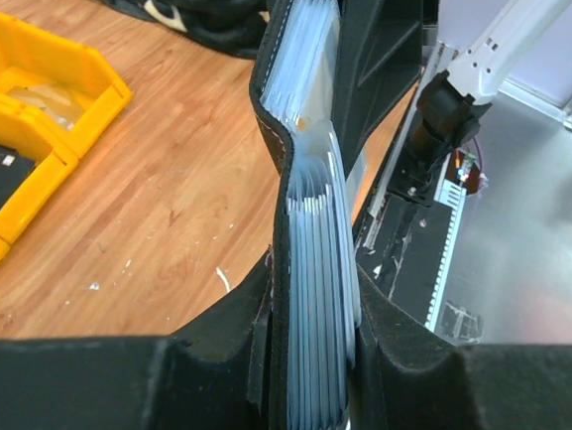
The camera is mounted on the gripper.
Query: Which is closest to the camera between the spot at (536,219) and the spot at (344,14)?
Options: the spot at (536,219) | the spot at (344,14)
Result: the spot at (344,14)
Query: distance from camera to the spot at (394,326)?
Options: 3.5 in | 1.2 in | 2.1 in
Result: 3.5 in
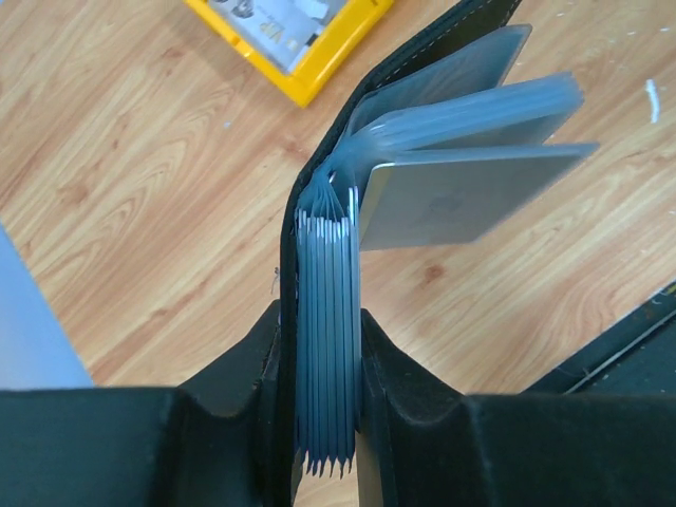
Query: Which is closest to the camera between the spot at (430,345) and the spot at (26,400)?
Options: the spot at (430,345) | the spot at (26,400)
Result: the spot at (26,400)
Query: distance from camera to the spot at (267,374)?
Options: 3.5 in | 1.6 in
Result: 3.5 in
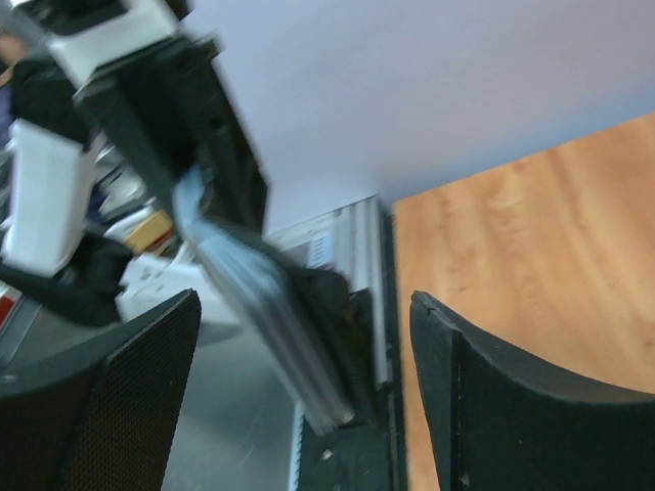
Query: Which is closest to the camera between the spot at (68,39) and the spot at (490,456)?
Options: the spot at (68,39) | the spot at (490,456)
Result: the spot at (490,456)
Query: distance from camera to the spot at (500,464)?
Options: 1.7 in | 2.9 in
Result: 2.9 in
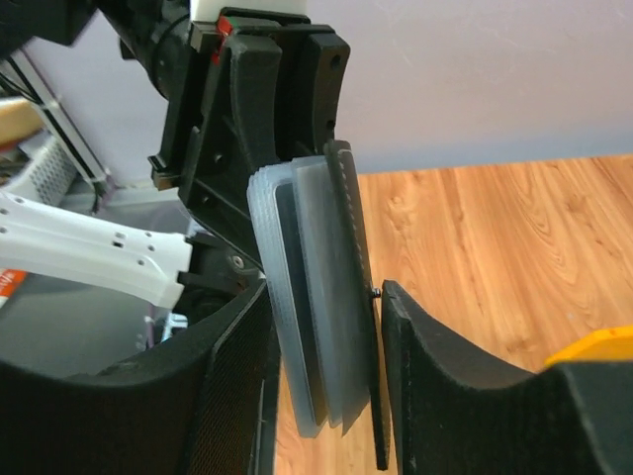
Query: Which is closest to the camera between the spot at (509,174) and the spot at (346,221)?
Options: the spot at (509,174) | the spot at (346,221)
Result: the spot at (346,221)
Query: distance from camera to the spot at (69,89)?
Options: 42.9 in | 24.8 in
Result: 24.8 in
